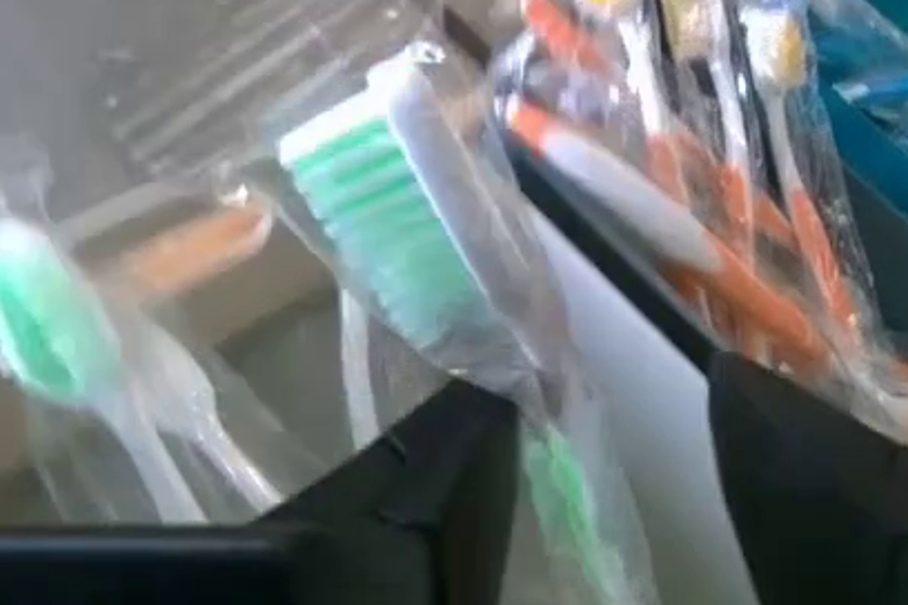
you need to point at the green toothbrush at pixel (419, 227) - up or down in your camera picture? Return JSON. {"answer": "up"}
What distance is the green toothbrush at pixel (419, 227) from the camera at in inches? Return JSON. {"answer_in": 3.9}
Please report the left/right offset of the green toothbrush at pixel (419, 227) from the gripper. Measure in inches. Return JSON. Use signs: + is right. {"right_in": -1.1}
